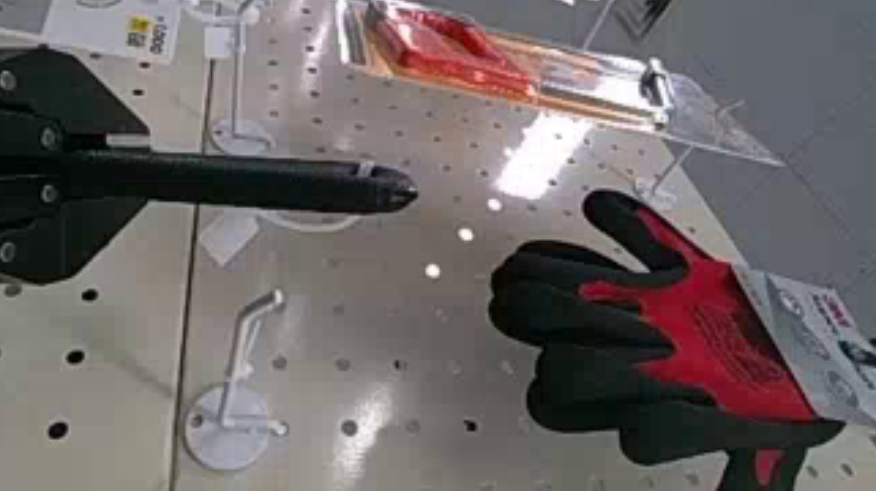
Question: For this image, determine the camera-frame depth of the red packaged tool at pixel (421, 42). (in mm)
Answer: About 317 millimeters.

